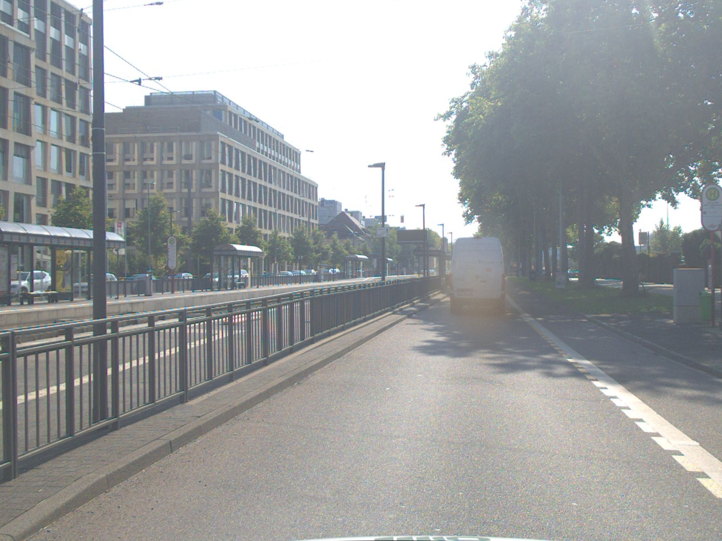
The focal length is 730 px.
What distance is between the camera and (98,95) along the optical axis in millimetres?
6486

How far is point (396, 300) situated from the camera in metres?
25.0

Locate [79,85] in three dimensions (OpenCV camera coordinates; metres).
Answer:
(-6.25, -3.91, 16.45)

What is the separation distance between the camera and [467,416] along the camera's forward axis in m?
7.65

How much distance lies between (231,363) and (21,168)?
55.0 metres

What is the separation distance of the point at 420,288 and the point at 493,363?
22.4 meters

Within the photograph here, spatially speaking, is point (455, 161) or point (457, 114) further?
point (455, 161)

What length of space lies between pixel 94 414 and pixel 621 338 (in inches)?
545

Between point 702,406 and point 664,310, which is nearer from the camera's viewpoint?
point 702,406

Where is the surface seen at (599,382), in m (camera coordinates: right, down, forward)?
(3.35, 1.50, 10.12)

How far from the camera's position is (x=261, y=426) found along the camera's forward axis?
280 inches

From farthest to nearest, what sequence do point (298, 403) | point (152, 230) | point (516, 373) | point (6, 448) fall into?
point (152, 230) > point (516, 373) > point (298, 403) > point (6, 448)

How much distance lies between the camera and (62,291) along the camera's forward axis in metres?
31.7

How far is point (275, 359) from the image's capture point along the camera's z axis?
11239mm

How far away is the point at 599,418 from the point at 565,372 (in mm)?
3665

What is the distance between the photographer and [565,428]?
7178 millimetres

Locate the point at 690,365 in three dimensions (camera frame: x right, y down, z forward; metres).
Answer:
(5.66, 1.56, 12.27)

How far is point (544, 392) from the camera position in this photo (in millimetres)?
9236

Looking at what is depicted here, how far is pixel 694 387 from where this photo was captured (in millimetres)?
9892

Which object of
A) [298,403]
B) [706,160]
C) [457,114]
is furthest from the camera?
[706,160]

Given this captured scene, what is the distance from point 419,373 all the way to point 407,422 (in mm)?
3533

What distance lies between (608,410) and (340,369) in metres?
4.37

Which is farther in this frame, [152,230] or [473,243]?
[152,230]
